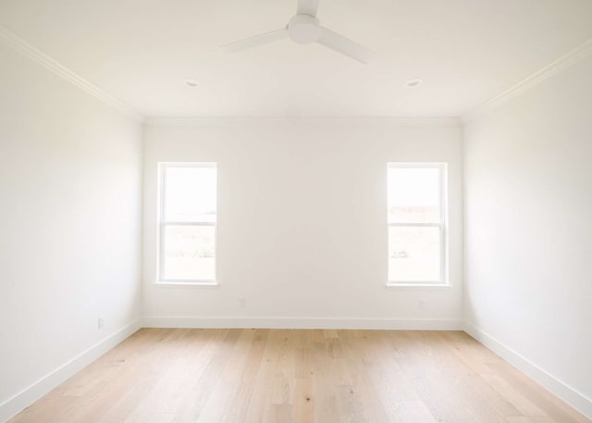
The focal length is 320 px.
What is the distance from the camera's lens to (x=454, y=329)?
4109 millimetres

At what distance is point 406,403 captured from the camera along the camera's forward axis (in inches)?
97.7

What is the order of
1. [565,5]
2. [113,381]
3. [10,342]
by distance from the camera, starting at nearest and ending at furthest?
[565,5], [10,342], [113,381]

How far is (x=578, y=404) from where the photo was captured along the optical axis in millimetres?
2408

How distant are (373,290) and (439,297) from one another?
2.87 feet

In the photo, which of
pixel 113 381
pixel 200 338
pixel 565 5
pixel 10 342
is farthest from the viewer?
pixel 200 338

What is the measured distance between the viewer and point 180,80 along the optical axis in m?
3.03

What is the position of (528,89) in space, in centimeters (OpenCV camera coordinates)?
(221, -116, 300)

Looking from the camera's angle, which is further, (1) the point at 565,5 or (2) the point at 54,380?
(2) the point at 54,380

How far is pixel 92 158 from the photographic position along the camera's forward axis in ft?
10.6

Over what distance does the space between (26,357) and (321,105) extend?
357cm

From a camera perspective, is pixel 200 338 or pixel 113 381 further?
pixel 200 338

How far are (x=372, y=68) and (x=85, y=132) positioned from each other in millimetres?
2815

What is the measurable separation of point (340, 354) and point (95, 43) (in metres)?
3.56

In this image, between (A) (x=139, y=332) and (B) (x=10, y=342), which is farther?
(A) (x=139, y=332)

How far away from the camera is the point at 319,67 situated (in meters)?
2.73

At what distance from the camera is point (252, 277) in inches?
164

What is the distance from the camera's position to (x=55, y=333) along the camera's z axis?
8.93 ft

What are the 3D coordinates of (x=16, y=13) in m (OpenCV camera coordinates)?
(-1.79, -1.27, 2.02)

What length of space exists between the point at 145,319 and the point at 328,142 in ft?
11.1

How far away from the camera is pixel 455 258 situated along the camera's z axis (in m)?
4.16

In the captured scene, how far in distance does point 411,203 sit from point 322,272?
153 cm

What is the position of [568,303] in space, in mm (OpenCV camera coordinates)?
(2197, 738, 2545)
